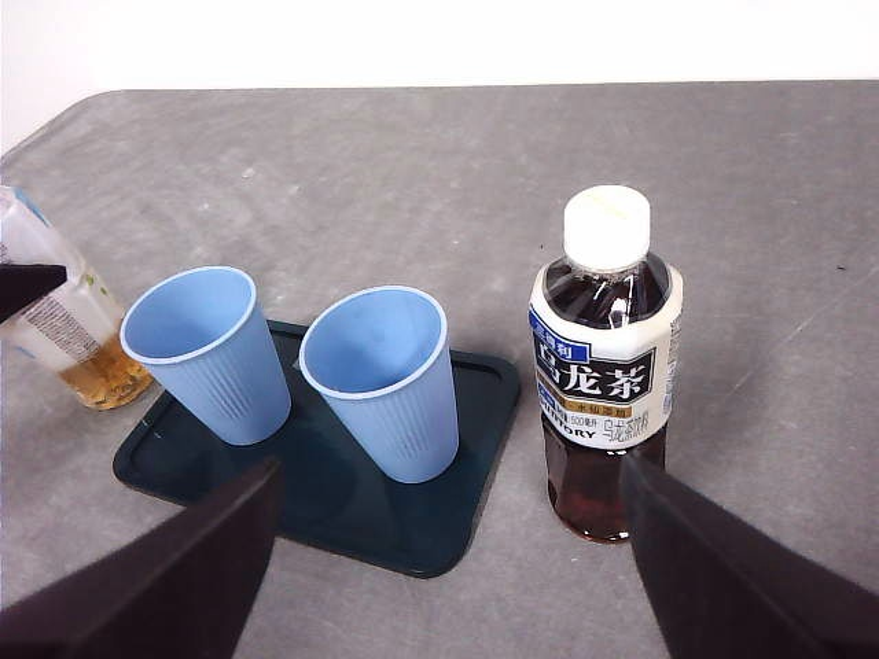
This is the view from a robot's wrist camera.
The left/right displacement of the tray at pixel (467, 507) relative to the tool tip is 10 millimetres to the right.
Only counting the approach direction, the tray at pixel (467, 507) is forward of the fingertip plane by 202 millimetres.
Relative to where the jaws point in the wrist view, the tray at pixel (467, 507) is 162 millimetres down.
